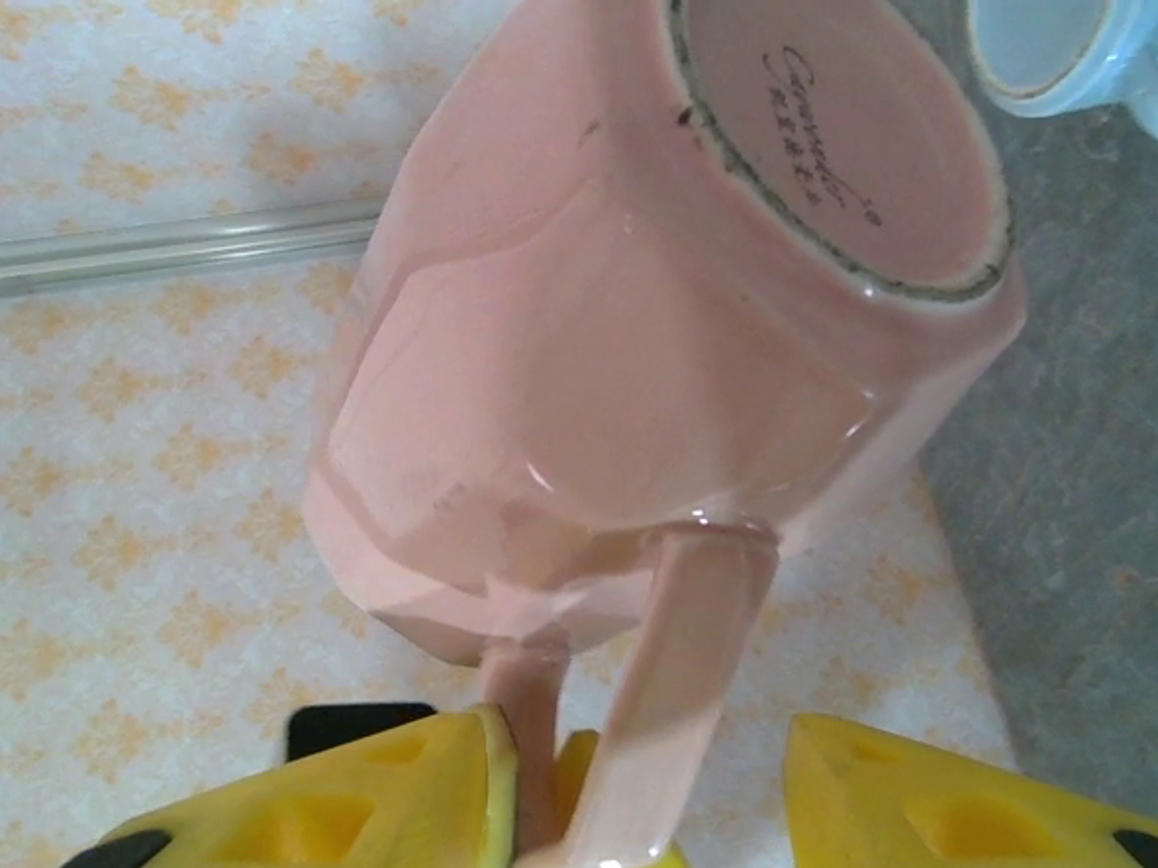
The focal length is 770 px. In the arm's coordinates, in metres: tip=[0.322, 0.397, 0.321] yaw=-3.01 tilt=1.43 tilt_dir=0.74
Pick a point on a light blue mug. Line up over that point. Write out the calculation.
Light blue mug: pixel (1098, 59)
Spot straight below the gripper: (637, 751)
Error right in the image ≈ -0.215 m, after correcting for the viewing angle (in raw pixels, the point is right of the landing spot)
Error up in the image ≈ -0.067 m, after correcting for the viewing angle (in raw pixels, the point is above the landing spot)
Image right, in the arm's axes = (cos(yaw), sin(yaw)) = (cos(-3.01), sin(-3.01)) = (-0.991, -0.131)
Image up, in the arm's axes = (-sin(yaw), cos(yaw)) = (0.131, -0.991)
Move = error right × image right + error up × image up = -0.215 × (-0.991, -0.131) + (-0.067) × (0.131, -0.991) = (0.204, 0.095) m
Target = tip + move = (0.322, 0.397) + (0.204, 0.095) = (0.526, 0.492) m
Length of the move = √(0.204² + 0.095²) = 0.225 m
Lined up before the move (within 0.02 m)? 0.225 ≥ 0.02, so no
